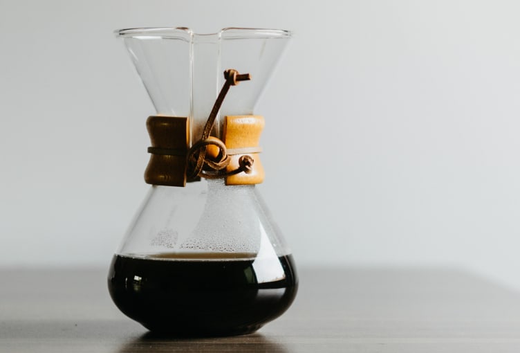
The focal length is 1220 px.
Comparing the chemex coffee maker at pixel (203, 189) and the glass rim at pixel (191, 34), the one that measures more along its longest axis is the chemex coffee maker.
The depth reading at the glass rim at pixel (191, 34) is 85.7 centimetres.
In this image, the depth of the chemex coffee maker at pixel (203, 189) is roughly 86.9 centimetres.
